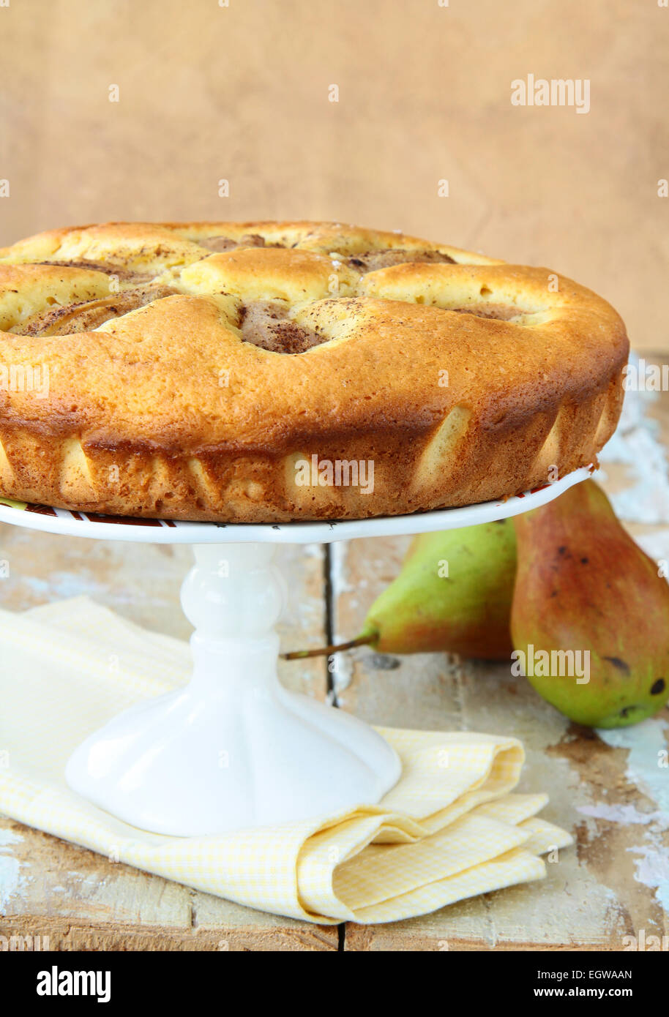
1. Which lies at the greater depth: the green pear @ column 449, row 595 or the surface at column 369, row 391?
green pear @ column 449, row 595
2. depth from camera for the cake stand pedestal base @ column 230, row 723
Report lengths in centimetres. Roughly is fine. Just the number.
60
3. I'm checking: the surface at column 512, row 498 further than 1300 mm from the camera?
No
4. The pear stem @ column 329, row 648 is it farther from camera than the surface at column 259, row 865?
Yes
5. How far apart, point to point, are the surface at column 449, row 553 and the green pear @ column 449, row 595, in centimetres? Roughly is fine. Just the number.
2
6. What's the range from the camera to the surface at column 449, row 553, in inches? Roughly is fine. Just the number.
28
